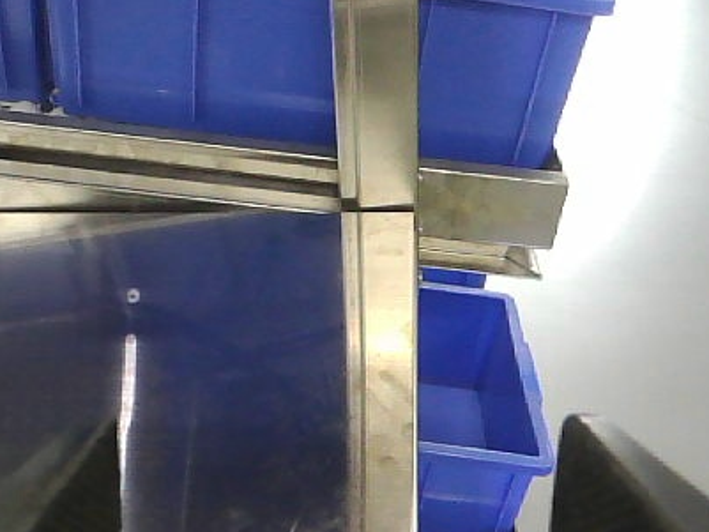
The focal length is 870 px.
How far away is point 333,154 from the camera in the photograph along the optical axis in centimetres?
66.4

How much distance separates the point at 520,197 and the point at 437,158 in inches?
3.25

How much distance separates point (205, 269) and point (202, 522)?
0.774 feet

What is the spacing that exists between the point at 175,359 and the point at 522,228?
1.179 ft

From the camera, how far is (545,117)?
2.326ft

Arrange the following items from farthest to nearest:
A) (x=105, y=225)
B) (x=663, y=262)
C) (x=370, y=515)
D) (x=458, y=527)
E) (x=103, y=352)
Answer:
1. (x=663, y=262)
2. (x=458, y=527)
3. (x=105, y=225)
4. (x=103, y=352)
5. (x=370, y=515)

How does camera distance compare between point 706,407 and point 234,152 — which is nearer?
point 234,152

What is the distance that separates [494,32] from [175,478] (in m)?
0.41

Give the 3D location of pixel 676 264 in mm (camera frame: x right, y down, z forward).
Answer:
(809, -4, 2226)

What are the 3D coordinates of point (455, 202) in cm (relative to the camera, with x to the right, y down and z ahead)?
(8.9, -5.6, 77.5)

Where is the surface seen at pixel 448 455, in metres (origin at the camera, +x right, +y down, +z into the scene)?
(0.111, 0.225, 1.039)

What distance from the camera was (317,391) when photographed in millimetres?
527

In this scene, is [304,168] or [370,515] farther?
[304,168]

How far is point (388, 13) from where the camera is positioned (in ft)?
2.05

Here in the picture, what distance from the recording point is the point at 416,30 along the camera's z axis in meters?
0.63

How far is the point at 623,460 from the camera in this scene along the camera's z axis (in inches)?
4.03

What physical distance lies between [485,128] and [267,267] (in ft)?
0.73

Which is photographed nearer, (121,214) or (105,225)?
(105,225)

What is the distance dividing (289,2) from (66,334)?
335mm

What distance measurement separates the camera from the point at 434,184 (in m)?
0.77

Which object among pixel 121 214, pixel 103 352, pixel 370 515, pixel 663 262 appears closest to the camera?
pixel 370 515

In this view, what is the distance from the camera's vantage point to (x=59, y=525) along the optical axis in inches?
3.74

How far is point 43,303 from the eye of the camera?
1.858 feet
